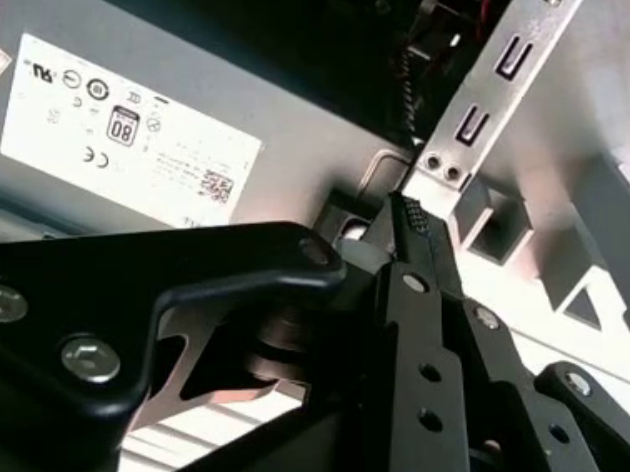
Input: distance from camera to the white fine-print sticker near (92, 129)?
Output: 8.3 in
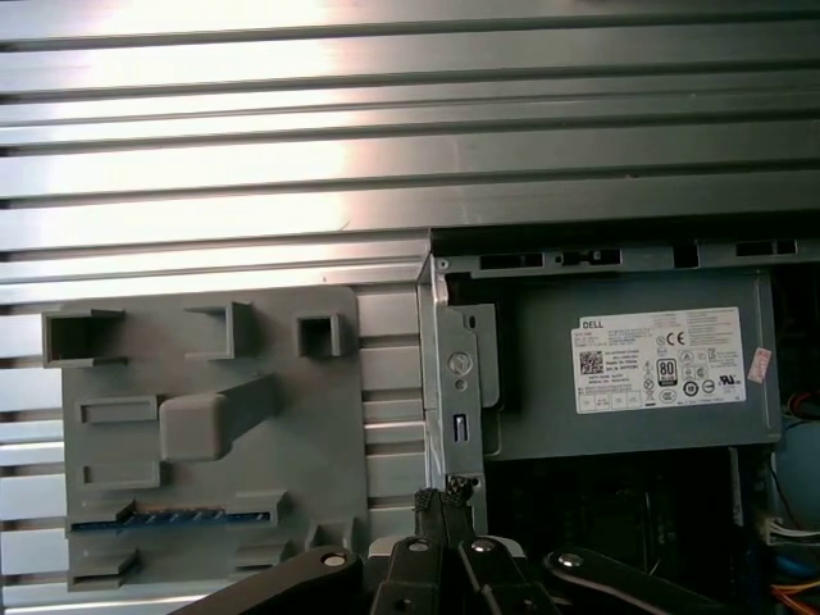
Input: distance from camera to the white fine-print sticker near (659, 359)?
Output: 8.9 in
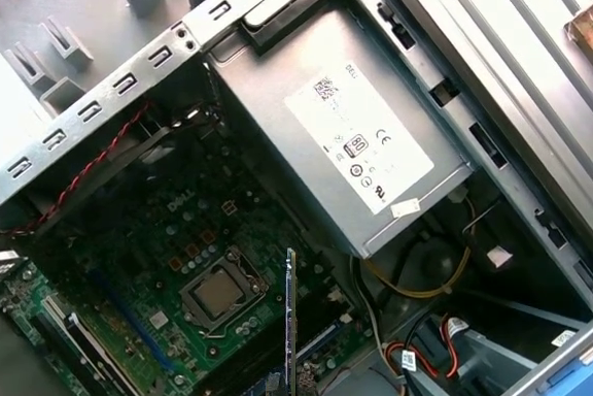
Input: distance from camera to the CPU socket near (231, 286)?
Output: 13.9 in
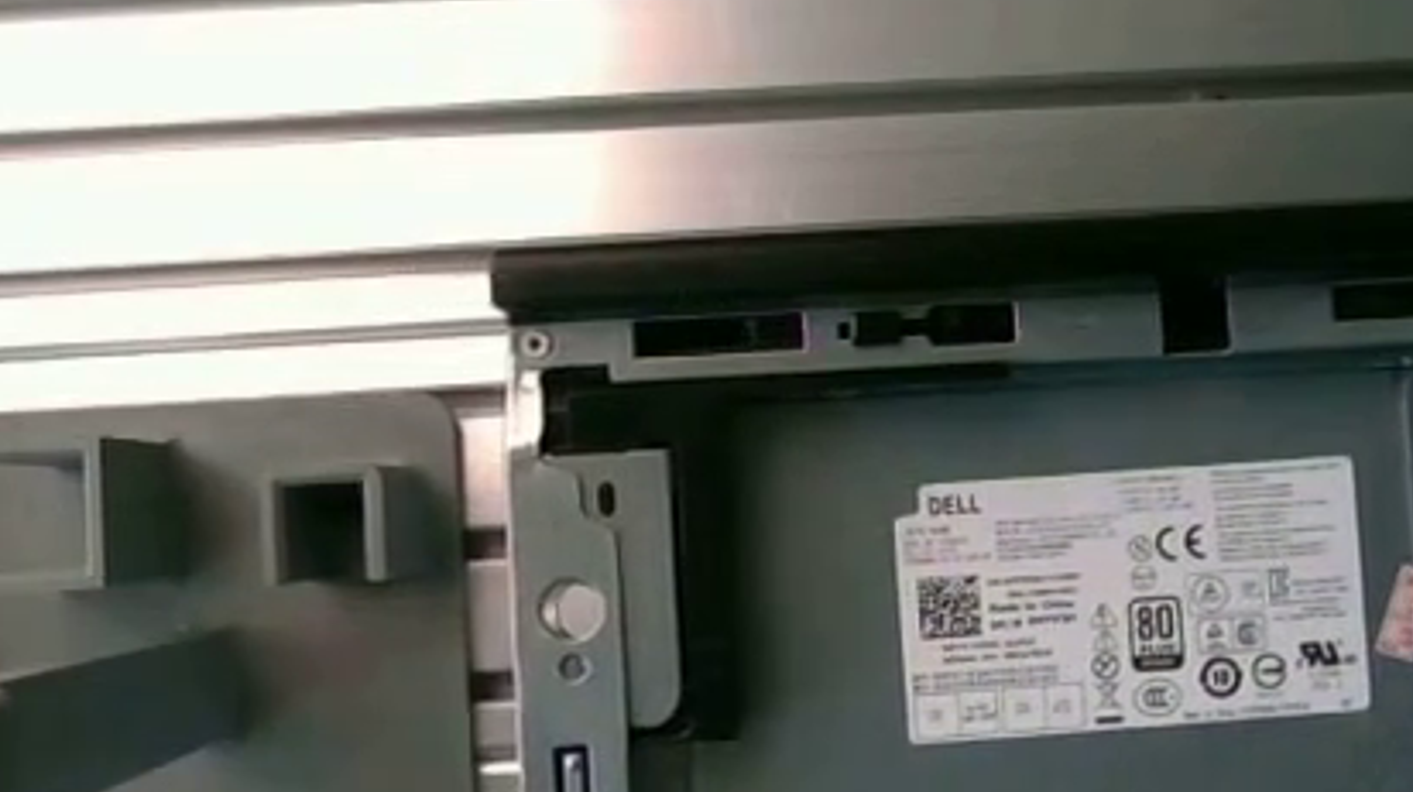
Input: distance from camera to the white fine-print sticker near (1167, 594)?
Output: 8.8 in
